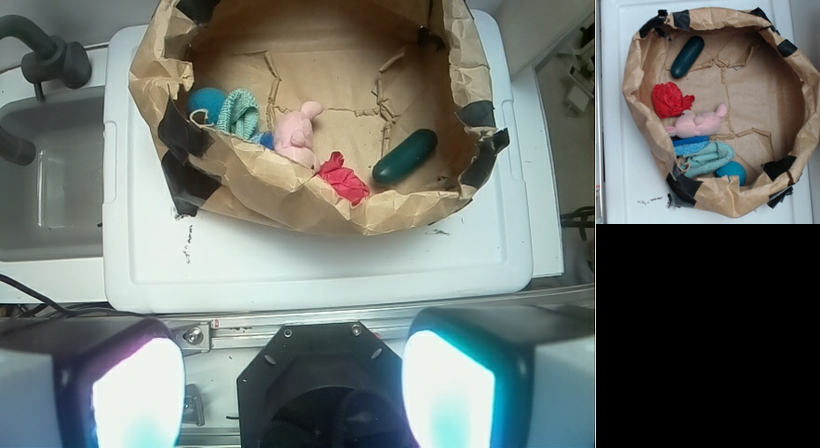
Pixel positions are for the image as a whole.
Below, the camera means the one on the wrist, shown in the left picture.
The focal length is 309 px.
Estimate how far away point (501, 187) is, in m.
0.296
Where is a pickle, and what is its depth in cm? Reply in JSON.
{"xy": [405, 155], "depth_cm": 27.4}
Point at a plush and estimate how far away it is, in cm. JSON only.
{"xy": [298, 133], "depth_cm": 26.0}
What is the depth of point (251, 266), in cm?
29.2
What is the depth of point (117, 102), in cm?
30.1
